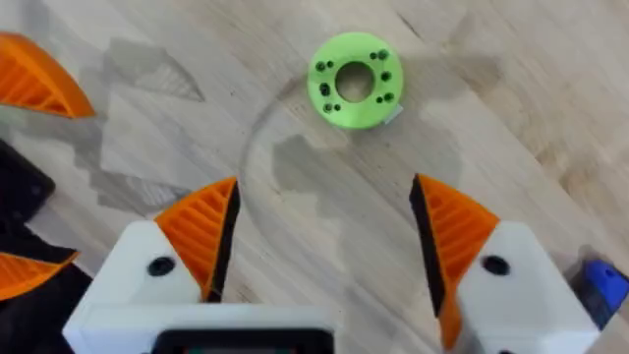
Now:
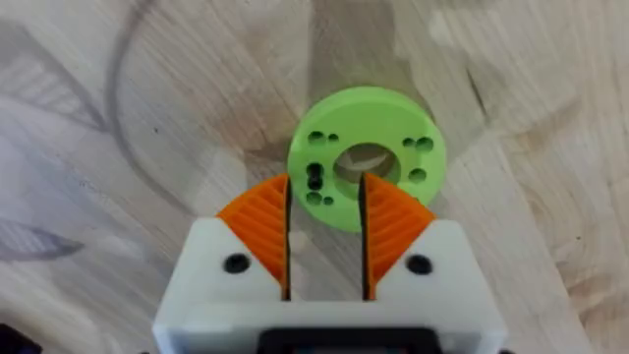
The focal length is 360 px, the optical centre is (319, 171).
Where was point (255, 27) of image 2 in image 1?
[277, 19]
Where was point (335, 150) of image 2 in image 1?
[333, 71]
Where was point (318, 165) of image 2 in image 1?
[326, 84]
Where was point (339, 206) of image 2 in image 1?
[345, 111]
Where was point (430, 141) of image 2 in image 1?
[386, 51]
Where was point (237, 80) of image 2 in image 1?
[272, 51]
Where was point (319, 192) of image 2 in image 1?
[330, 101]
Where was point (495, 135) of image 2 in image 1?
[430, 47]
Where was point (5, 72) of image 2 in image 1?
[152, 77]
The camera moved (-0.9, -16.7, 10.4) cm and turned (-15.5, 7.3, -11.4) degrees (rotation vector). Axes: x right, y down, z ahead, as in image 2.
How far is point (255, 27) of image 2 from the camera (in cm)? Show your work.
In image 1: (277, 19)
Lens distortion: small
Corrected for the turn = (277, 19) rotated by (15.5, -7.3, 11.4) degrees = (266, -131)
Disparity in y = -131 - 27 = -158 px
Pixels from centre = -131 - 171 = -302 px
Depth = (focal length * move down - pixels from centre * move ahead) / disparity = (360 * (-16.7) - (-302) * 10.4) / (-158) = (-6012 - (-3140.8)) / (-158) = -2871.2 / (-158) = 18.2 cm
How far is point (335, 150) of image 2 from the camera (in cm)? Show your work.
In image 1: (333, 71)
Lens distortion: small
Corrected for the turn = (333, 71) rotated by (15.5, -7.3, 11.4) degrees = (318, -44)
Disparity in y = -44 - 150 = -194 px
Pixels from centre = -44 - 171 = -215 px
Depth = (focal length * move down - pixels from centre * move ahead) / disparity = (360 * (-16.7) - (-215) * 10.4) / (-194) = (-6012 - (-2236)) / (-194) = -3776 / (-194) = 19.5 cm
